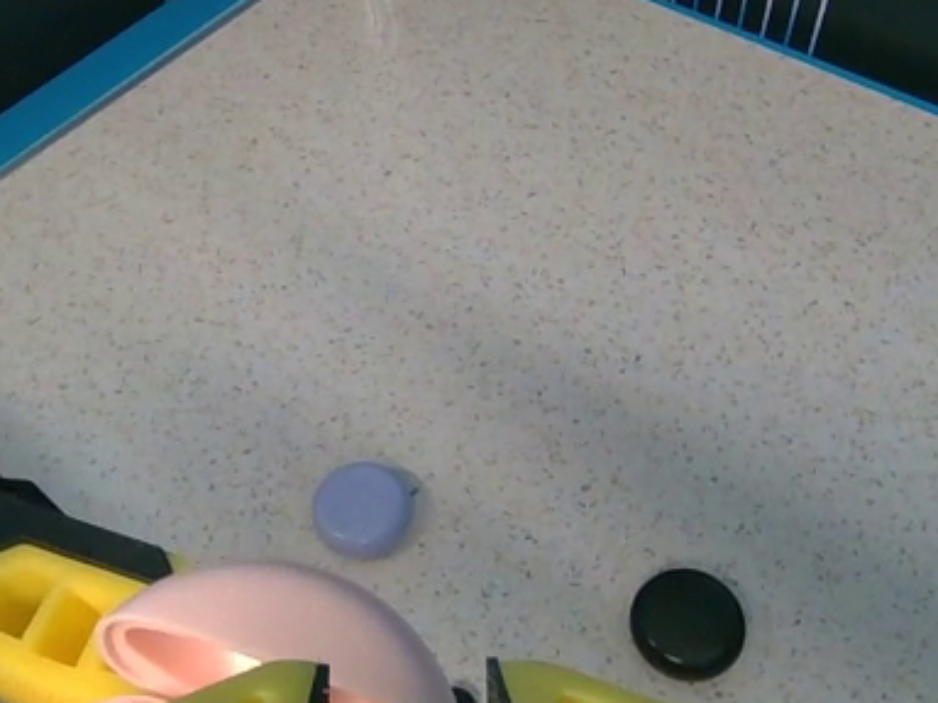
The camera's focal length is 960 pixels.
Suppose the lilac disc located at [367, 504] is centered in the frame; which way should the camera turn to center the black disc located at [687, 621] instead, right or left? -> Right.
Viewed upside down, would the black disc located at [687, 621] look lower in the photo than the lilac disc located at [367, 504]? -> No.
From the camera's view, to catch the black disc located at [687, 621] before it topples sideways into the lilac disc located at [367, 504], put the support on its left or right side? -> Left.
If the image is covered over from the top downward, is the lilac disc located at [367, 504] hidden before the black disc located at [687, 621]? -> Yes.
